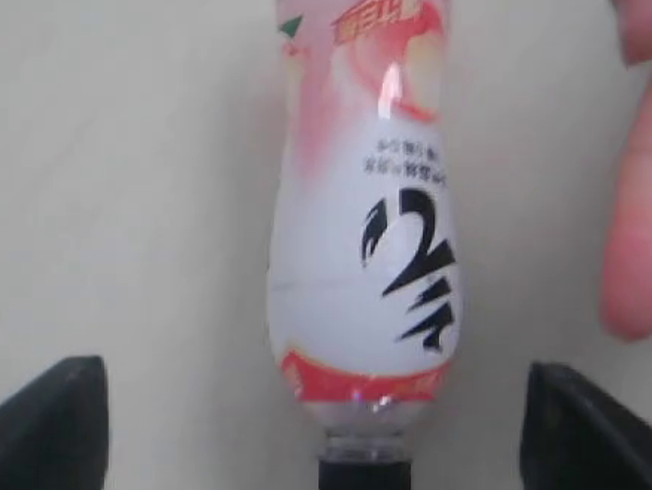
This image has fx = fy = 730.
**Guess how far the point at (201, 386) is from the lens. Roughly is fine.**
about 290 millimetres

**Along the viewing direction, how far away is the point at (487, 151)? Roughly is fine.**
about 296 millimetres

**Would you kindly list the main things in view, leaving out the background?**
A bottle, part of a hand, two dark gripper tips

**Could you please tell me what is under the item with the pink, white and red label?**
A plain, pale surface

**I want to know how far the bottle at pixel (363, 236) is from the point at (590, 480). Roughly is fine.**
about 132 millimetres

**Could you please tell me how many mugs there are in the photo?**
There are no mugs in the photo.

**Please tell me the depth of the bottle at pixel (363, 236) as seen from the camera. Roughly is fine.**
about 224 millimetres

